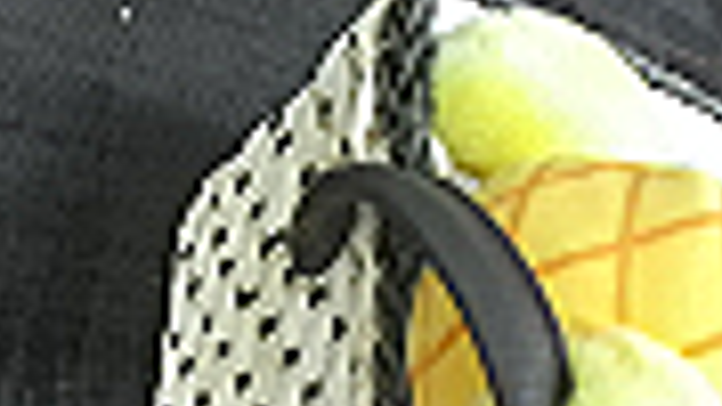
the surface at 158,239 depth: 52.9 cm
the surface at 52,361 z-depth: 47.3 cm
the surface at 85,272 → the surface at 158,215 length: 6.5 cm
